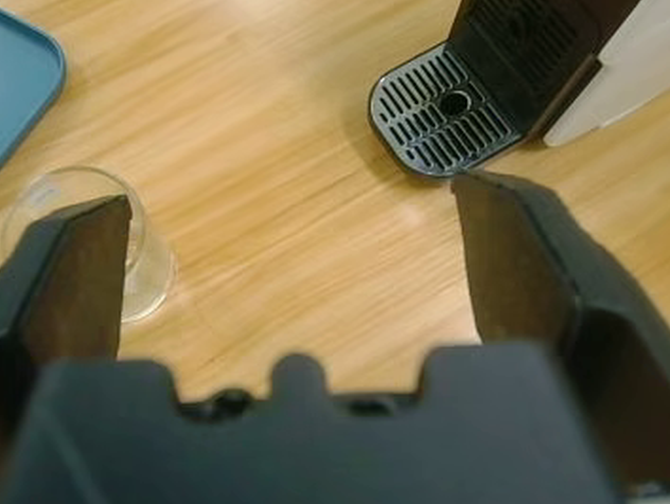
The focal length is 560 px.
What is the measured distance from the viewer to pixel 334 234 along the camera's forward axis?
1.186 ft

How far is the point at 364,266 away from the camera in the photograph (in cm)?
35.6

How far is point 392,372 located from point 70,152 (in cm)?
25.6

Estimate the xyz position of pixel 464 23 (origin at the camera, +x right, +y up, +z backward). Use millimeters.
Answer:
(79, 139, -348)

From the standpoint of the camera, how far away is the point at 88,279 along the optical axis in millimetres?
98

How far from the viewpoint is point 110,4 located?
15.83 inches

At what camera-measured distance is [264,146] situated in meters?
0.376

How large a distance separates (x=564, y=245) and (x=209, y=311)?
0.923 ft

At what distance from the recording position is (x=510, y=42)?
32.3cm

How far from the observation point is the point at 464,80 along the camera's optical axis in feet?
1.209

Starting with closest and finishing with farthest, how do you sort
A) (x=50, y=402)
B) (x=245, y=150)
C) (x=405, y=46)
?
(x=50, y=402) → (x=245, y=150) → (x=405, y=46)

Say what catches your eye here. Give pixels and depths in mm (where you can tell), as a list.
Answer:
- metal drip grate (453,110): 367 mm
- glass (148,271)

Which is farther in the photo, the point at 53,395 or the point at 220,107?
the point at 220,107

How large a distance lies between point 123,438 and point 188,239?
313mm

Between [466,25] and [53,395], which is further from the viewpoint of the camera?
[466,25]

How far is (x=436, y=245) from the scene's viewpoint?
363mm

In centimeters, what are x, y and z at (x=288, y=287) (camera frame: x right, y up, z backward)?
(-2.9, -2.2, -35.0)

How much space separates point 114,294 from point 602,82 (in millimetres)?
282
